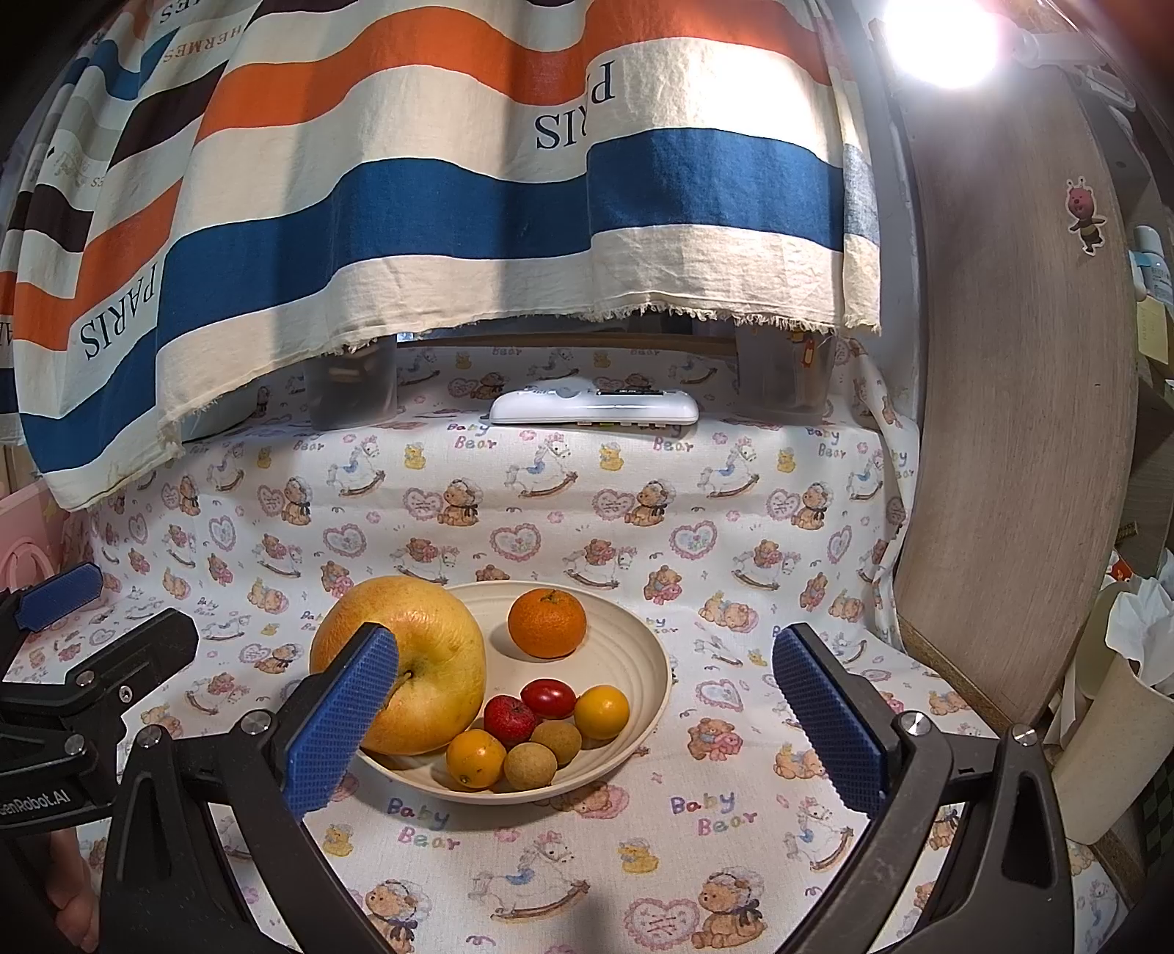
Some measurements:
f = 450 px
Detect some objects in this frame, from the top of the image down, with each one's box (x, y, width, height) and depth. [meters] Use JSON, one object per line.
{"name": "clear plastic container", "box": [735, 324, 100, 99], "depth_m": 0.316}
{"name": "clear plastic container", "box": [304, 335, 93, 96], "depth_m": 0.308}
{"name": "white remote control", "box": [489, 377, 210, 50], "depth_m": 0.292}
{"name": "large yellow apple", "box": [310, 576, 176, 179], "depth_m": 0.176}
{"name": "beige plate", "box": [360, 580, 311, 225], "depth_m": 0.277}
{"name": "small red fruit", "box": [521, 678, 56, 42], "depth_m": 0.213}
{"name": "small red fruit", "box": [483, 695, 56, 54], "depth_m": 0.193}

